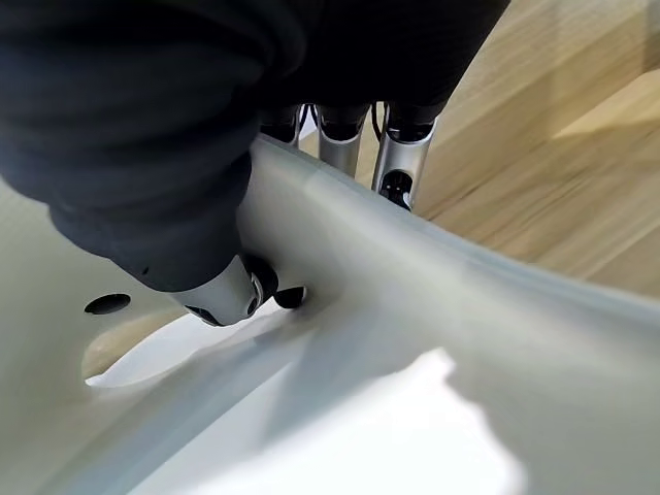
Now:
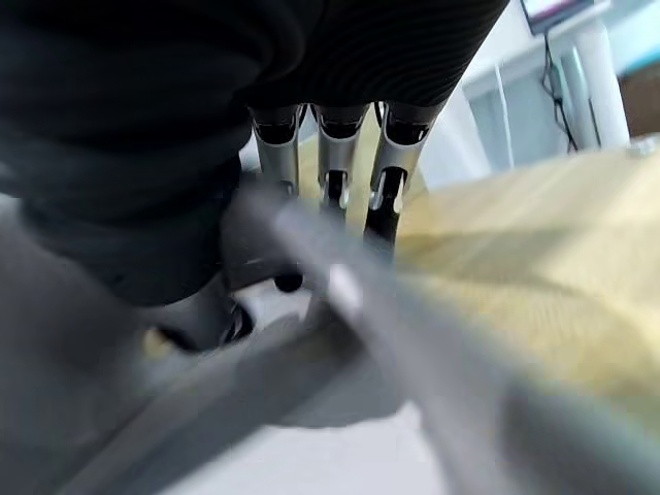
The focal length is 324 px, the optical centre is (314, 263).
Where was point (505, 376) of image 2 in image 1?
moved
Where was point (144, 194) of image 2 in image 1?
on the gripper
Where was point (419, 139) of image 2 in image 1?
on the gripper
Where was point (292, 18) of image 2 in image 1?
on the gripper
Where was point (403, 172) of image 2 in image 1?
on the gripper
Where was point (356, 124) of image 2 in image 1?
on the gripper
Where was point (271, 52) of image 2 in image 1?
on the gripper
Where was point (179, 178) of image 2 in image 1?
on the gripper
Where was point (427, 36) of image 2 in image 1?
on the gripper
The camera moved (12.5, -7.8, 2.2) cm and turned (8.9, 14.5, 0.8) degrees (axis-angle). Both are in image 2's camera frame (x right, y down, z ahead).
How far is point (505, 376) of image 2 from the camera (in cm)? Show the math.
In image 1: it moved, so can't triangulate
Estimated depth ≈ 7.6 cm
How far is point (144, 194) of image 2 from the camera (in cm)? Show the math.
In image 1: it moves with the camera, so can't triangulate
Estimated depth ≈ 6.8 cm
